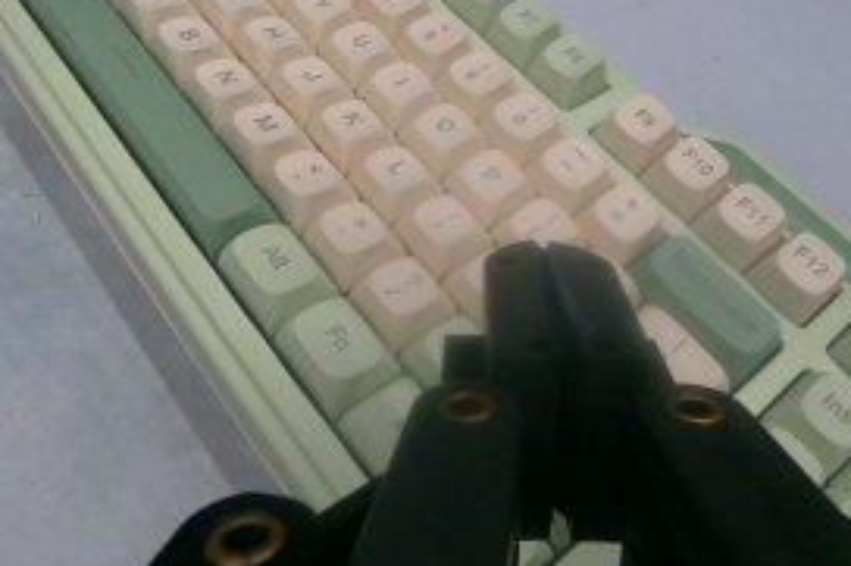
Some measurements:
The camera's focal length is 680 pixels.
So in this shot, is the green space bar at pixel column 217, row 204 right or left of the Shift key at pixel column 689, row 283? left
With the keyboard at pixel column 333, row 117 as the goal, is the required motion of the Shift key to the left or to the right in the image? left
The green space bar remains still. In the picture, must the keyboard at pixel column 333, row 117 travel down or up to get to it? down
